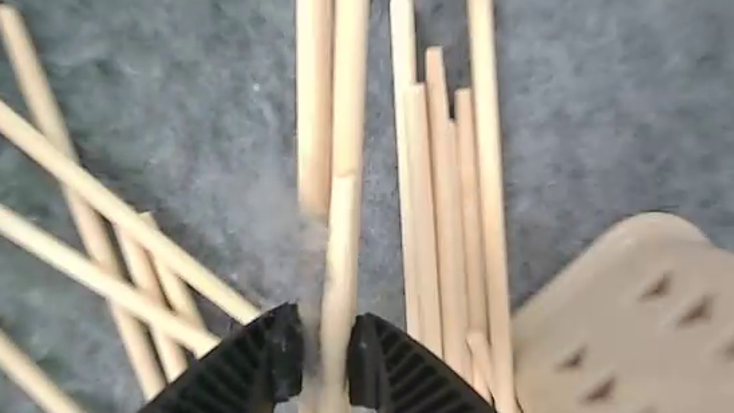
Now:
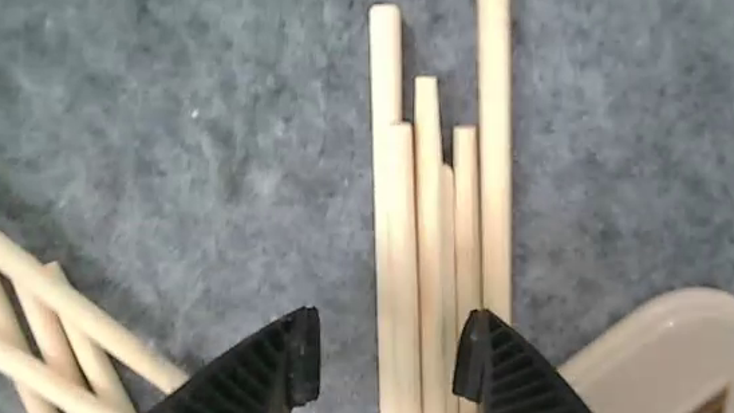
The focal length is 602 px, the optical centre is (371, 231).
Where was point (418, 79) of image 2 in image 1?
[428, 49]
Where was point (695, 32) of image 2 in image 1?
[632, 10]
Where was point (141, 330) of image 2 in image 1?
[213, 265]
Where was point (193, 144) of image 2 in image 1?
[255, 112]
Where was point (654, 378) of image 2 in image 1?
[620, 278]
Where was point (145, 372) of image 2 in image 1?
[216, 298]
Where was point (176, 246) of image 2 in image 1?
[241, 195]
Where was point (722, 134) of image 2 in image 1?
[660, 88]
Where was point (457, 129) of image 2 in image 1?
[457, 91]
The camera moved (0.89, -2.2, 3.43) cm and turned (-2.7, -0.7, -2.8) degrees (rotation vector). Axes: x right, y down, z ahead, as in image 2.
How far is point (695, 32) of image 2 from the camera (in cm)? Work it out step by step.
Same point in image 1: (632, 10)
Lens distortion: small
Corrected for the turn = (632, 10) rotated by (2.7, 0.7, 2.8) degrees = (657, -10)
Parallax in y = -10 - 32 = -42 px
Pixels from centre = -10 - 231 = -241 px
Depth = (focal length * move down - pixels from centre * move ahead) / parallax = (602 * (-2.2) - (-241) * 3.43) / (-42) = (-1324.4 - (-826.63)) / (-42) = -497.77 / (-42) = 11.9 cm
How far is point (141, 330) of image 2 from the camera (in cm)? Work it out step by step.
Same point in image 1: (213, 265)
Lens distortion: small
Corrected for the turn = (213, 265) rotated by (2.7, 0.7, 2.8) degrees = (220, 229)
Parallax in y = 229 - 330 = -101 px
Pixels from centre = 229 - 231 = -2 px
Depth = (focal length * move down - pixels from centre * move ahead) / parallax = (602 * (-2.2) - (-2) * 3.43) / (-101) = (-1324.4 - (-6.86)) / (-101) = -1317.54 / (-101) = 13.0 cm
